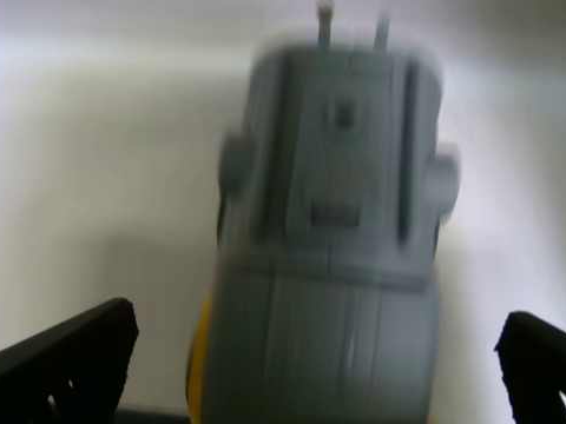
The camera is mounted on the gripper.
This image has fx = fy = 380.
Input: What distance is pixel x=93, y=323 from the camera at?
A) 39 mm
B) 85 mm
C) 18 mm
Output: B)
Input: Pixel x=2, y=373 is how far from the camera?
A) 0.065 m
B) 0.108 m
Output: A)
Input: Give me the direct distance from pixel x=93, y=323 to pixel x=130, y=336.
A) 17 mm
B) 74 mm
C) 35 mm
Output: A)
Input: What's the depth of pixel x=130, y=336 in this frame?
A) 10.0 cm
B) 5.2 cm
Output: A)
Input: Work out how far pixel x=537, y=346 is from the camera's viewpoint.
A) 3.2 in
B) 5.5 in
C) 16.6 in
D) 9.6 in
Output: A)
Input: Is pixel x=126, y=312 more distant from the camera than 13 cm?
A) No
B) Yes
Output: A)
